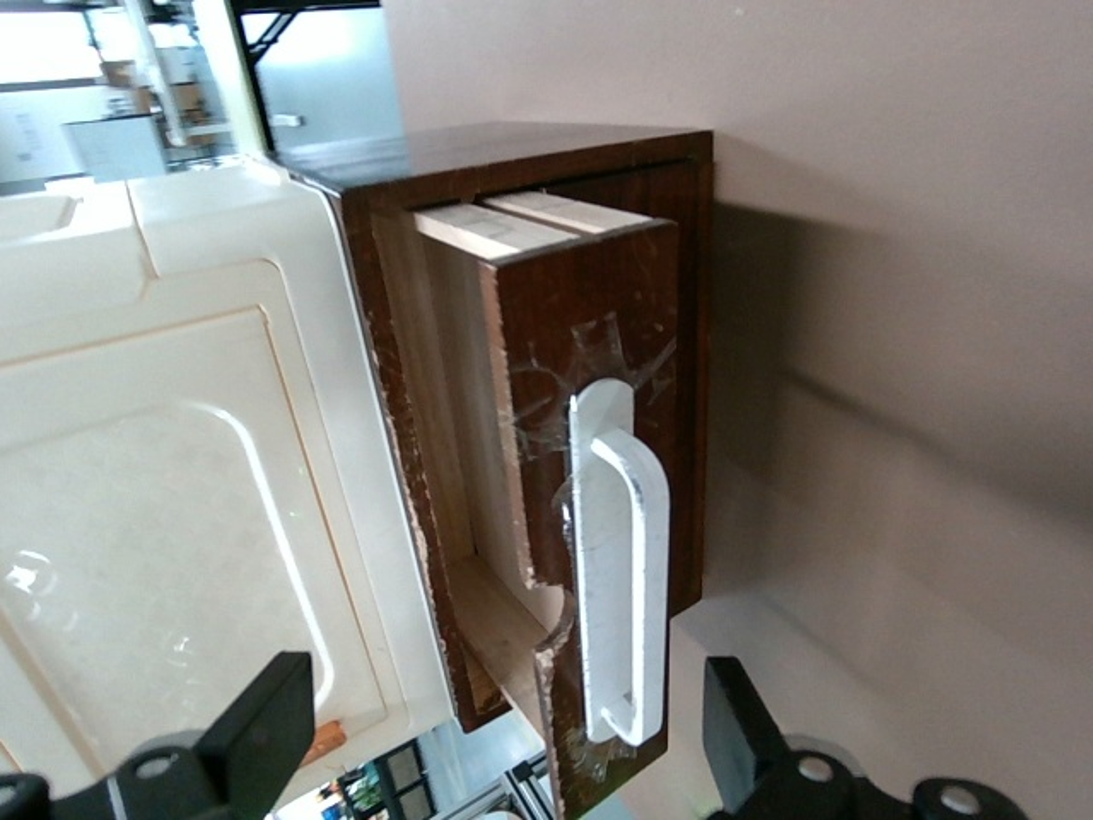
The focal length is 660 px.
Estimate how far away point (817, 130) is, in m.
0.306
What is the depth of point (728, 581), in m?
0.494
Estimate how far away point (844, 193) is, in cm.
30.5
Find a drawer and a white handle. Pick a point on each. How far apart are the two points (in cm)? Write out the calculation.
Drawer: pixel (530, 298), depth ≈ 22.9 cm
White handle: pixel (620, 482), depth ≈ 27.2 cm
Offset in the image plane ≈ 7.7 cm
Depth offset = 27.2 − 22.9 = 4.3 cm
Straight-line distance = √(offset in the image plane² + depth offset²) = √(7.7² + 4.3²) = 8.8 cm
